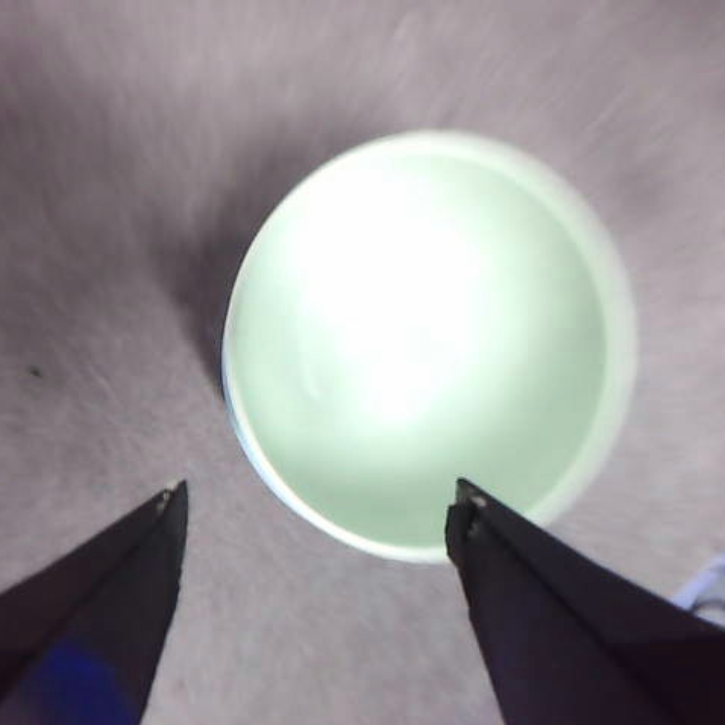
**the green bowl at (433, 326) less than 0.3 meters from the end effector fingertips
Answer yes or no.**
yes

